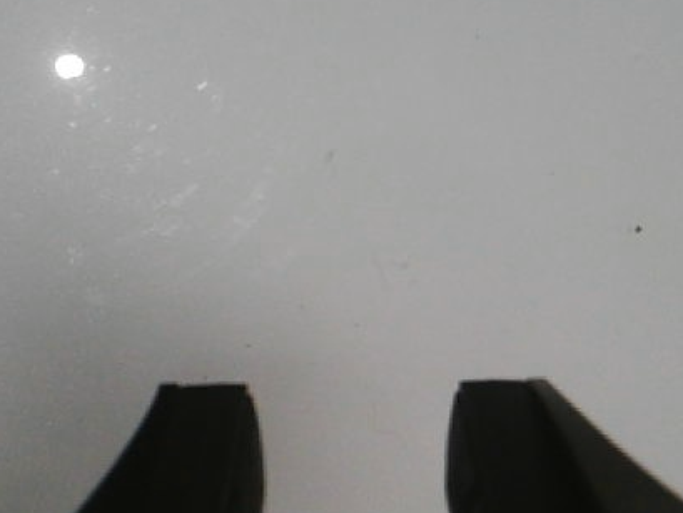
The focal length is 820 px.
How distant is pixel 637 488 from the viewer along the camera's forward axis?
0.085 metres

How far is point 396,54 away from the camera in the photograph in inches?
16.05

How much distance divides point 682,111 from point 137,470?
1.305 ft

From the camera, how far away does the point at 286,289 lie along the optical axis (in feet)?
1.170

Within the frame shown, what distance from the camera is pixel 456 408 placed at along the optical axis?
0.357ft

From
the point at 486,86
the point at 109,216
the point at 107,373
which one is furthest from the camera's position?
the point at 486,86

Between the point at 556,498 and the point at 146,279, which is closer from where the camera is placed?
the point at 556,498

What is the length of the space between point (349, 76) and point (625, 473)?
13.03 inches

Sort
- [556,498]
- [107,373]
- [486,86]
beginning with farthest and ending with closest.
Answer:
[486,86]
[107,373]
[556,498]

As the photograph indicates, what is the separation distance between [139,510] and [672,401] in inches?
12.95

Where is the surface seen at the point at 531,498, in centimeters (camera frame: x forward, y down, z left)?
(9.1, 2.6, -2.1)

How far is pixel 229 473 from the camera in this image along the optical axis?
0.090m

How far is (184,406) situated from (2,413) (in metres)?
0.250

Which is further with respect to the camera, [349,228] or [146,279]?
[349,228]

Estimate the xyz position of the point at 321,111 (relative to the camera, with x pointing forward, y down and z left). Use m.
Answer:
(0.390, -0.069, 0.010)

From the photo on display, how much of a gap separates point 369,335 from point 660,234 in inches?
5.98

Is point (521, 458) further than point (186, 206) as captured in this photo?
No

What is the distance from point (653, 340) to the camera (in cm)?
37.5

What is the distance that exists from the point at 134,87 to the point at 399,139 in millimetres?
127

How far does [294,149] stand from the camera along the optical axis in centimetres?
38.1

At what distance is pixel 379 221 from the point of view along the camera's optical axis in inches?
14.75

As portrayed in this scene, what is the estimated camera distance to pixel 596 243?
388mm

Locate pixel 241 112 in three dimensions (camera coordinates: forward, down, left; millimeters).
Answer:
(383, -67, 47)
